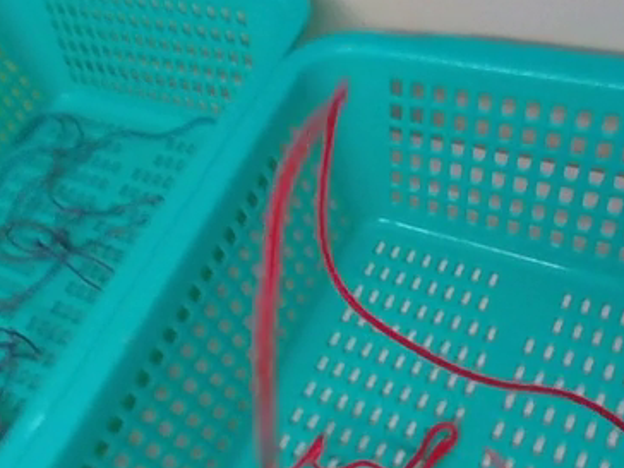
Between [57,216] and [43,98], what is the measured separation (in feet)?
0.362

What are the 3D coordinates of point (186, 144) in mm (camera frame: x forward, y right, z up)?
(452, -85, 60)

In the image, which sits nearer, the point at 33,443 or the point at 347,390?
the point at 33,443

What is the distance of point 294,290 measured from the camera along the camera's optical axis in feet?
1.131

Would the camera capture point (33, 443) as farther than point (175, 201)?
No

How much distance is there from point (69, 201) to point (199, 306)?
0.201 meters

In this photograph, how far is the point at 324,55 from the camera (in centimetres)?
32.8

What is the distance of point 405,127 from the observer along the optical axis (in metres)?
0.341

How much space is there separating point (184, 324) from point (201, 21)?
0.656ft

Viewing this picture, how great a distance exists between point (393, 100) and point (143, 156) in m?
0.197

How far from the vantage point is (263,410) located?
33.2 centimetres

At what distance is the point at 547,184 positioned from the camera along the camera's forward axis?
326mm

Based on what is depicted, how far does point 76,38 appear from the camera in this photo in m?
0.461

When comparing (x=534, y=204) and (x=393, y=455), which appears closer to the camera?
(x=393, y=455)

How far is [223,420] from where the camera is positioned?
31.3cm

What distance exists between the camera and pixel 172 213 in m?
0.288

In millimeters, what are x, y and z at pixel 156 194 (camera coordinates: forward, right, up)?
(432, -101, 26)
